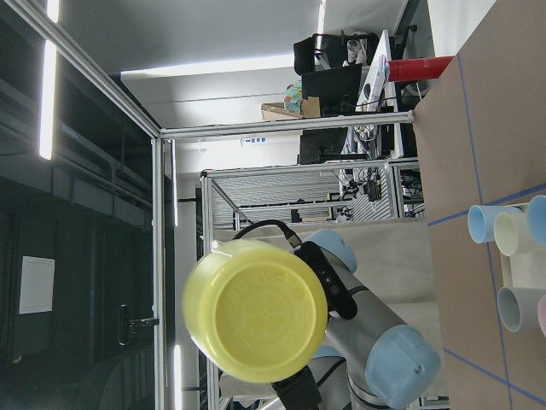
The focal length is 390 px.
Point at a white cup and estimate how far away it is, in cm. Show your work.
Location: (514, 239)
Endpoints: (504, 212), (522, 253)
Size in the image = sqrt((522 - 504)**2 + (253 - 212)**2) = 45 px
Real size ~ 7.3 cm
Distance from the camera = focal length * real size / size in the image = 390 * 7.3 / 45 = 63.3 cm
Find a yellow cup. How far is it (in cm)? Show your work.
Location: (254, 307)
Endpoints: (215, 362), (295, 256)
Size in the image = sqrt((295 - 215)**2 + (362 - 256)**2) = 133 px
Real size ~ 5.7 cm
Distance from the camera = focal length * real size / size in the image = 390 * 5.7 / 133 = 16.7 cm
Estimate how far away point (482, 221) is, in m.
0.781
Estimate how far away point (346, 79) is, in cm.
212.0
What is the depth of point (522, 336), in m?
0.802
